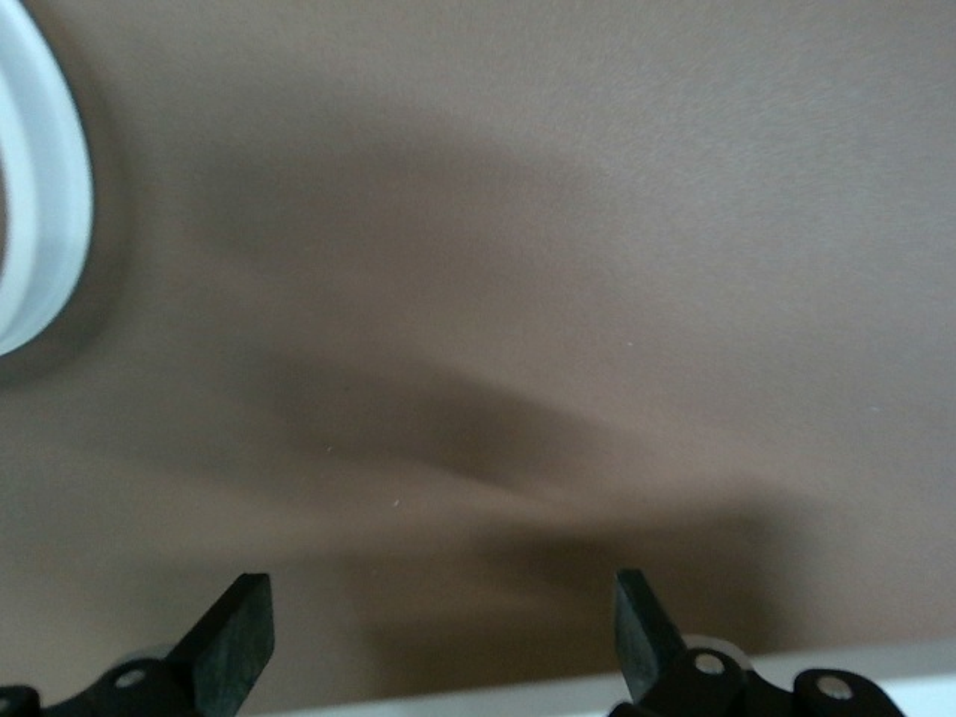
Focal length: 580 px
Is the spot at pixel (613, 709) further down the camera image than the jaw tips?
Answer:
Yes.
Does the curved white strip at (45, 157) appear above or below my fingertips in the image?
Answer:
Above.
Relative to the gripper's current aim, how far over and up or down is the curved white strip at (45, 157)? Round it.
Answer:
Left 12 centimetres and up 12 centimetres.
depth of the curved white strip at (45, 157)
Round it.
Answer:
About 17 centimetres.
